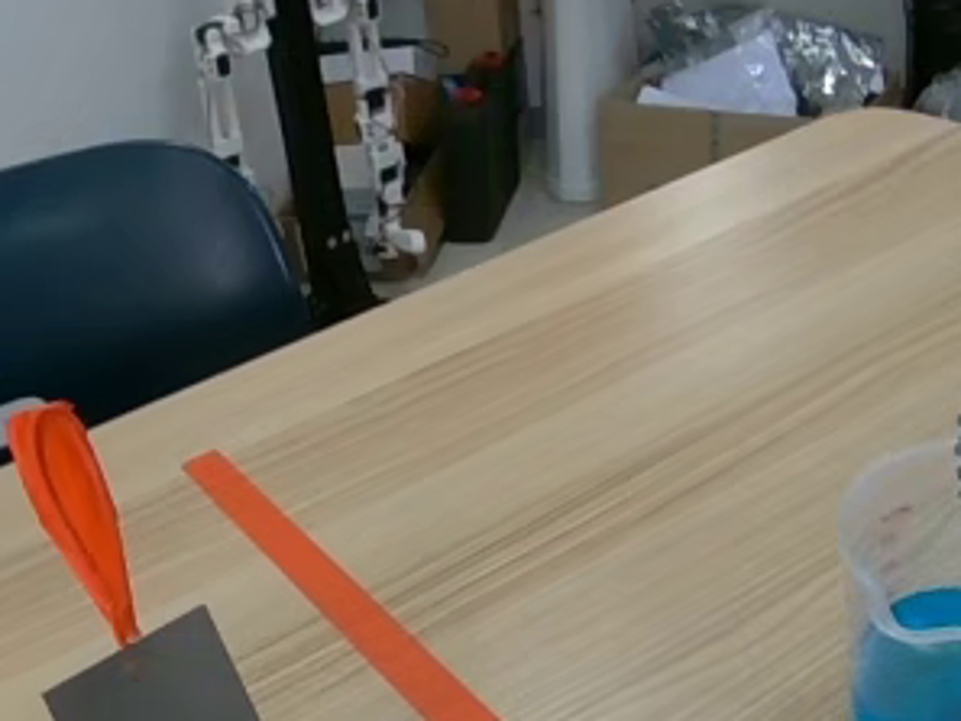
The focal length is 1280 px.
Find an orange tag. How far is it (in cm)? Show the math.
Pixel: (50, 444)
Endpoints: (37, 410), (125, 643)
Span in pixels = sqrt((125 - 37)^2 + (643 - 410)^2) = 249 px
Physical span: about 5.6 cm
Distance from the camera = focal length * physical span / span in pixels = 1280 * 5.6 / 249 = 28.8 cm
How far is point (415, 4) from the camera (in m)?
2.535
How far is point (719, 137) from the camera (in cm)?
221.8
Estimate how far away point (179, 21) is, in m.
1.973
